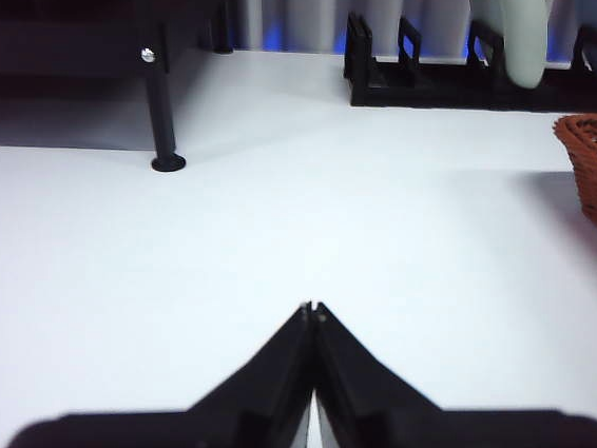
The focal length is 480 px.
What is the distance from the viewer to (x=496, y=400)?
0.229m

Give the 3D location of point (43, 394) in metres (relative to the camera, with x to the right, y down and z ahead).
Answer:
(-0.117, 0.079, 0.225)

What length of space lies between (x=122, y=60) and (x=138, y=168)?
0.301ft

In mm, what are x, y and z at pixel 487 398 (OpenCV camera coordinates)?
(91, 84, 230)

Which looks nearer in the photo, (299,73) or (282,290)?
(282,290)

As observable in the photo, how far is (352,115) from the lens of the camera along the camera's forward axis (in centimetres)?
52.4

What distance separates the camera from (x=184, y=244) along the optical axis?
0.322m

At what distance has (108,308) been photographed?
0.887 feet

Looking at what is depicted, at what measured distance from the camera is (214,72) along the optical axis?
2.037 ft

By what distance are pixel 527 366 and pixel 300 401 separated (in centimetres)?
19.2

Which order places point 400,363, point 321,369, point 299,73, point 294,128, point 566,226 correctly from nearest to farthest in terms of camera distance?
point 321,369, point 400,363, point 566,226, point 294,128, point 299,73

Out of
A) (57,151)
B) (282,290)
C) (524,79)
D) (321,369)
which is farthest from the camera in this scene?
(524,79)

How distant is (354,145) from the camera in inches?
18.09

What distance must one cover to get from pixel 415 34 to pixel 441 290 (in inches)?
14.50

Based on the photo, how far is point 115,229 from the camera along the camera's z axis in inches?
13.11

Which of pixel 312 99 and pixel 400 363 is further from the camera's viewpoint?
pixel 312 99

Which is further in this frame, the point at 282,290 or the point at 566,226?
the point at 566,226

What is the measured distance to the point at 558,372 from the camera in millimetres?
243

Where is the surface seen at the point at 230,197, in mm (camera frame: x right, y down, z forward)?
(-53, -20, 372)

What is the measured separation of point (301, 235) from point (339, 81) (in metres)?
0.344

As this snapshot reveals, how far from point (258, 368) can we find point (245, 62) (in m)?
0.625

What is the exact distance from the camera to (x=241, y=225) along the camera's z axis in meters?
0.342

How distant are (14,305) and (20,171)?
0.164 m
